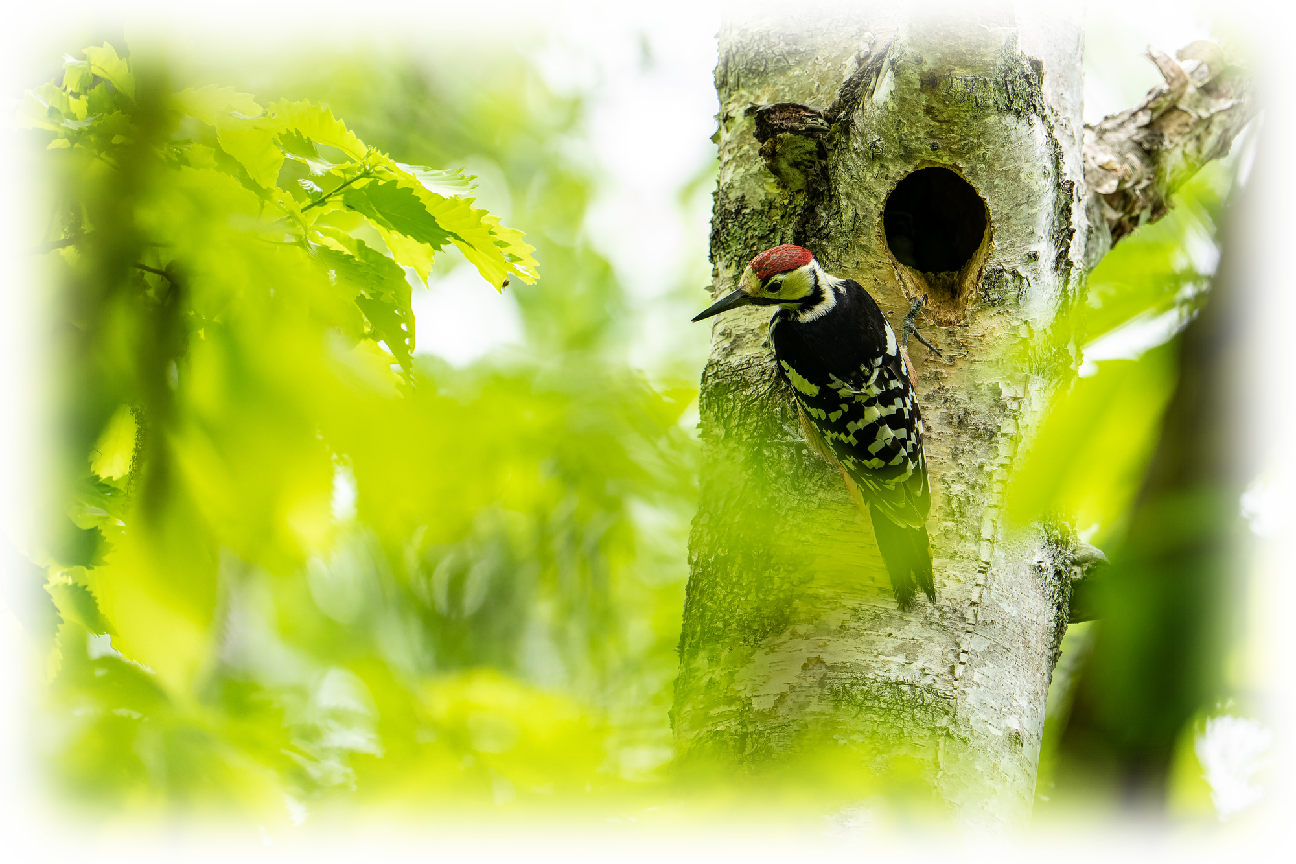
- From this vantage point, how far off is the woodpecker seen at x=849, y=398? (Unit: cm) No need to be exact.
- 74 centimeters or so.
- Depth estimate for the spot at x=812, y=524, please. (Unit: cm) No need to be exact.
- I'd estimate 63 centimeters.
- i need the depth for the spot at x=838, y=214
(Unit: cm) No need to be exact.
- That's 69 centimeters.
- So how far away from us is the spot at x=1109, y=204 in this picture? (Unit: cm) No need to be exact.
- About 82 centimeters from the camera.
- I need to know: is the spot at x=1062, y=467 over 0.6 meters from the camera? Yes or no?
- no
